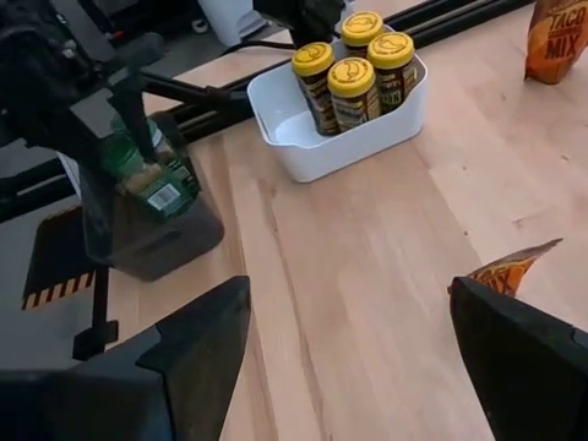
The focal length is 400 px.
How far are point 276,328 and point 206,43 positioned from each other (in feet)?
7.938

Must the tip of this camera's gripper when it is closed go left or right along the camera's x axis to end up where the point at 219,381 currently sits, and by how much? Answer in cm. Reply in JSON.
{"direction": "left", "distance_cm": 3.1}

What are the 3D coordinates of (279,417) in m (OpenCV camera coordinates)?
(-0.012, 0.179, 0.362)

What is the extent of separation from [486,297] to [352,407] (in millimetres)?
297

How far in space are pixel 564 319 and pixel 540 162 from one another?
0.173 metres

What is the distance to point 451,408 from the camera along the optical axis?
0.322 metres

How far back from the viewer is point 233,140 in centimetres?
58.5

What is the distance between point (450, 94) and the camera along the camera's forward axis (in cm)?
50.3

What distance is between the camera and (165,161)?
42.0cm

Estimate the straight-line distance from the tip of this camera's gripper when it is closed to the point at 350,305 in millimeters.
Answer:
298

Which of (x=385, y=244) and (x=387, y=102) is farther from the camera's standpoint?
(x=387, y=102)

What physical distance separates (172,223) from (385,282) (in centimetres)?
23.5

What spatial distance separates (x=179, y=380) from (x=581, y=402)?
6.3cm

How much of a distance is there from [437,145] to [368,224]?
13.4 centimetres

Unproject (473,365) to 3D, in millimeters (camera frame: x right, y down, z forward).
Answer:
(42, 34, 92)

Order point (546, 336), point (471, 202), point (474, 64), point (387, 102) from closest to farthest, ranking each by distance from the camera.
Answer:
point (546, 336) < point (471, 202) < point (387, 102) < point (474, 64)

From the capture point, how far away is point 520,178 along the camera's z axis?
0.411m

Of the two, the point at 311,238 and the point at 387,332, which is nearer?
the point at 387,332

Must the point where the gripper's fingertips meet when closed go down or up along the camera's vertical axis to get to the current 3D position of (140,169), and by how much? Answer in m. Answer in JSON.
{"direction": "up", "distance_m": 0.068}

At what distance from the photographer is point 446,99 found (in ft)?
1.644

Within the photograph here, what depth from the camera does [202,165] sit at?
57.6 cm

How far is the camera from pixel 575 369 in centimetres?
6.0

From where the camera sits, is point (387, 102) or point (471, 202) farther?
point (387, 102)

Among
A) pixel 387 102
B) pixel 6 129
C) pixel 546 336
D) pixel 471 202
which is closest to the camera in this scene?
pixel 546 336

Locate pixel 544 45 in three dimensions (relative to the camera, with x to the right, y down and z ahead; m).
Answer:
(0.278, -0.194, 0.426)

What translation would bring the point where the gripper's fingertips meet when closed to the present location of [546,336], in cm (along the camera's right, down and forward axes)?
(3.0, 0.2, -4.0)

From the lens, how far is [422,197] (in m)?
0.436
